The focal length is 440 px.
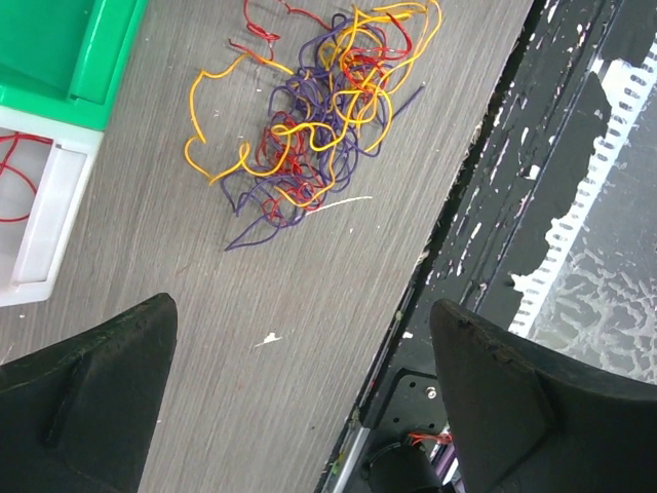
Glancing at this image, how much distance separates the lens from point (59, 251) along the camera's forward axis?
28.0 centimetres

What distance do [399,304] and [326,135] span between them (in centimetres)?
16.5

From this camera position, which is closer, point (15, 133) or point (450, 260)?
point (15, 133)

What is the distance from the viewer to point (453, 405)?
12.5cm

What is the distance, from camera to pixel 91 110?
25.3cm

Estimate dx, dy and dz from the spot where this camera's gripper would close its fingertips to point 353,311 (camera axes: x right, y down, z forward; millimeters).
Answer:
(31, 38, 237)

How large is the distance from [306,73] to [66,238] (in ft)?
0.64

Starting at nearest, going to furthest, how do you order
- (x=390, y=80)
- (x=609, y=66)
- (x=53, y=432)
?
(x=53, y=432) → (x=390, y=80) → (x=609, y=66)

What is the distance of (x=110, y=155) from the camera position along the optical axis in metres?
0.30

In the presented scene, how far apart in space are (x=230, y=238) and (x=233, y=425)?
0.575ft

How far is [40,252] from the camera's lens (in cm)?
27.0

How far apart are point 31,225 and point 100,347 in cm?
21.4

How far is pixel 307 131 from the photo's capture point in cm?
32.4

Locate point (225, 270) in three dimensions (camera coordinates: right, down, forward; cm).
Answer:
(-8.1, 1.9, 34.6)

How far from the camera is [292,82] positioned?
313 mm

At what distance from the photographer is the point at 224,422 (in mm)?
389

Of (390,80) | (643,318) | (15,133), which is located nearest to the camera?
(15,133)

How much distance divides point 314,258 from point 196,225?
9.7 cm

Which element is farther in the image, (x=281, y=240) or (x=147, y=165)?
(x=281, y=240)

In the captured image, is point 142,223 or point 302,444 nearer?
point 142,223

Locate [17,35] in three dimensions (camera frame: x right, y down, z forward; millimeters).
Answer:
(-191, -130, 263)

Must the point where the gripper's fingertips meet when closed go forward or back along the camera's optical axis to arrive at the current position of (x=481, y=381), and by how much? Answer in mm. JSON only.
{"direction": "back", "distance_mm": 44}

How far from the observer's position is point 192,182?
319mm

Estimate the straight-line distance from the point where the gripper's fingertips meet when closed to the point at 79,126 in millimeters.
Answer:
193

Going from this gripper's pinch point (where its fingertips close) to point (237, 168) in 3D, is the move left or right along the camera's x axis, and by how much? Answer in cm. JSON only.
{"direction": "left", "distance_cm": 5.8}

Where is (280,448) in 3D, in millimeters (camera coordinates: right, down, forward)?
(-45, 190, 414)
